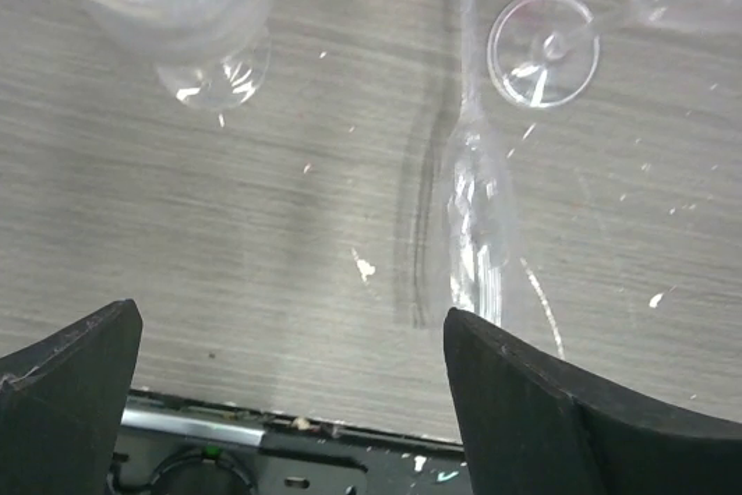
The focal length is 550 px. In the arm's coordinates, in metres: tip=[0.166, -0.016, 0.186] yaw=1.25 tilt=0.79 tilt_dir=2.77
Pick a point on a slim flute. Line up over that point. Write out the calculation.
Slim flute: at (476, 202)
Spot straight below the gripper: (276, 252)
Offset right in the image ≈ 0.120 m
Offset up in the image ≈ 0.032 m
Image right, in the arm's axes = (cos(yaw), sin(yaw)) = (cos(1.25), sin(1.25)) = (0.315, 0.949)
Image up, in the arm's axes = (-sin(yaw), cos(yaw)) = (-0.949, 0.315)
Move = offset right × image right + offset up × image up = 0.120 × (0.315, 0.949) + 0.032 × (-0.949, 0.315) = (0.007, 0.124) m
New position = tip + move = (0.166, -0.016) + (0.007, 0.124) = (0.173, 0.108) m
Length of the move = √(0.007² + 0.124²) = 0.124 m
Lined up before the move (within 0.02 m)? 0.124 ≥ 0.02, so no
